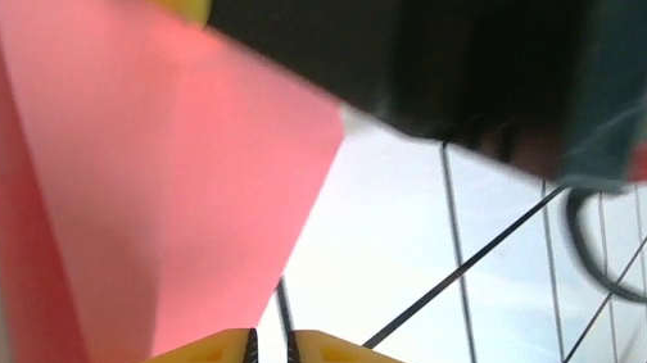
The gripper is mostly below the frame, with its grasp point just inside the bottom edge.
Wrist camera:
In tool terms, how much left/right and up/down until the tool tip points at the pink paper at 170,158 (centimeters)? Format: JSON Positive means right and up.
Answer: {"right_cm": -2.4, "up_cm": 2.0}
What forward advance puts the fingertips level with the pink paper at 170,158 (centimeters)? Format: JSON
Answer: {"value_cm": 4.1}
